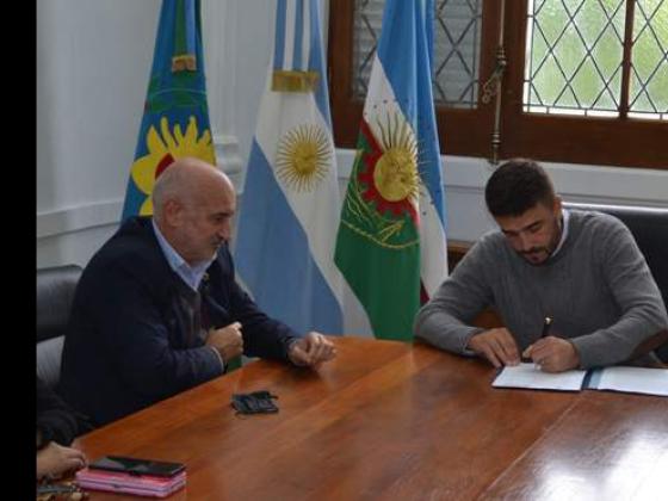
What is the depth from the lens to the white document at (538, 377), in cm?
288.7
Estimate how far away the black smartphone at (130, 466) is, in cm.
203.1
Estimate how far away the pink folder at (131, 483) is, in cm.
199.5
